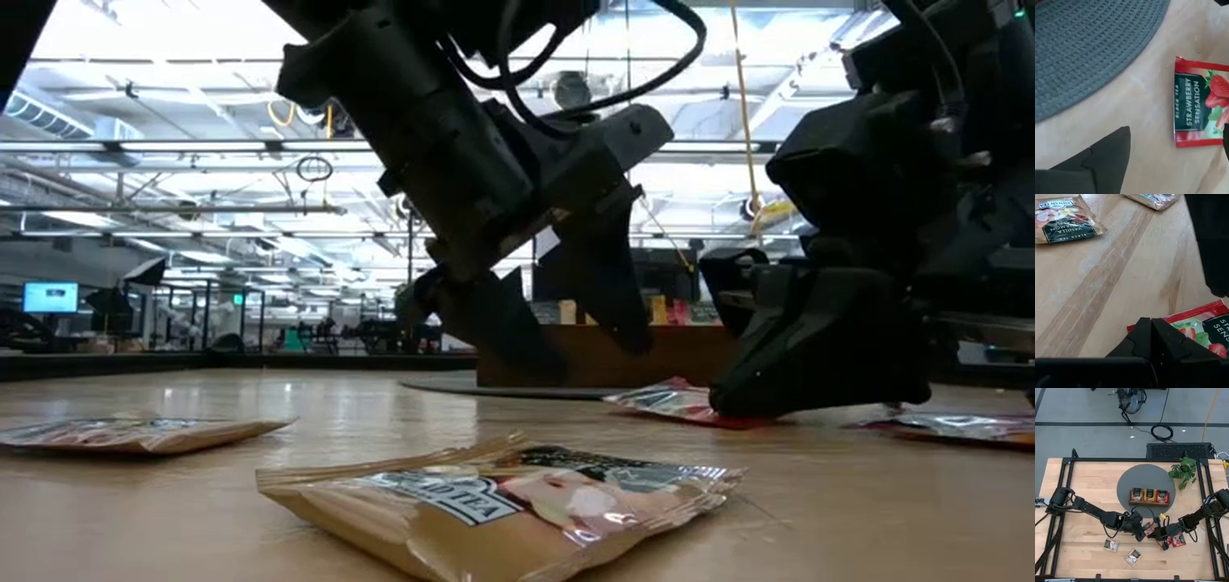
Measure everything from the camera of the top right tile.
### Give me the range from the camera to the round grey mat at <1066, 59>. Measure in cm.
roughly 13.0 cm

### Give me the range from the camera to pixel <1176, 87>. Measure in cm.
roughly 13.2 cm

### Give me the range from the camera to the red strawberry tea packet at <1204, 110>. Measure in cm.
roughly 12.9 cm

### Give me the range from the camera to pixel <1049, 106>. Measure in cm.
roughly 11.9 cm

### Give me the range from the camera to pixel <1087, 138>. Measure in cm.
roughly 11.8 cm

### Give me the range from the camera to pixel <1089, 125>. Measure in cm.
roughly 12.0 cm

